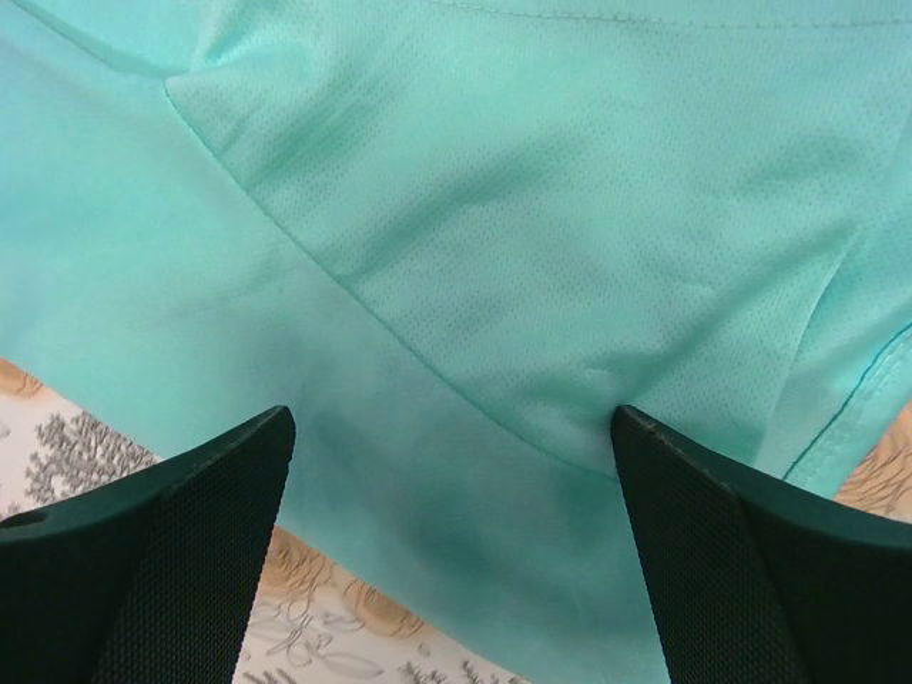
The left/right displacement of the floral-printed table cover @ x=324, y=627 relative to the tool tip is 4 cm to the left.
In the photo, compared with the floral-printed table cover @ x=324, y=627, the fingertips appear higher.
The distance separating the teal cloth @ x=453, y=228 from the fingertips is 5 cm.
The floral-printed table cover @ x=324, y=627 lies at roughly 19 cm from the camera.
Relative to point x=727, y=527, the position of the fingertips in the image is higher.
